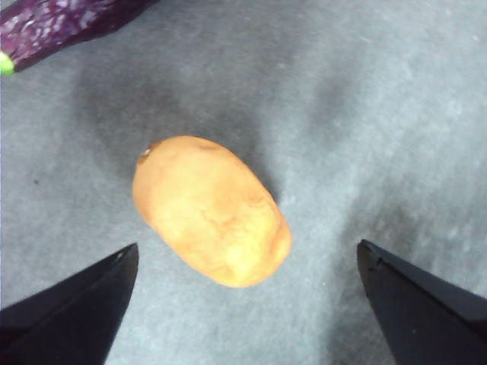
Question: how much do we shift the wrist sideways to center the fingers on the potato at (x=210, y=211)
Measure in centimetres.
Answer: The lateral move that lines the hand up with the potato at (x=210, y=211) is 2 cm to the left.

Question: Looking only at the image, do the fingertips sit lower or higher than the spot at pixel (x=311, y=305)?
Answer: In the image, the fingertips appear higher than the spot at pixel (x=311, y=305).

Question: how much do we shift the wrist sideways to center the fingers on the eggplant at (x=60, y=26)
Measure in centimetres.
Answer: The lateral move that lines the hand up with the eggplant at (x=60, y=26) is 8 cm to the left.

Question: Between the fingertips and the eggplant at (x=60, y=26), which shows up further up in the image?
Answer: The eggplant at (x=60, y=26) is further up in the image.

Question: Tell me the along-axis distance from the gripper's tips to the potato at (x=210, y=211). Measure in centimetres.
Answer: Along where the gripper points, the separation between its tips and the potato at (x=210, y=211) is 3 cm.

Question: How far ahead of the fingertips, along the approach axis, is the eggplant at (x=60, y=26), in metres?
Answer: In the gripper's forward direction, the gap from the tips to the eggplant at (x=60, y=26) measures 0.05 m.

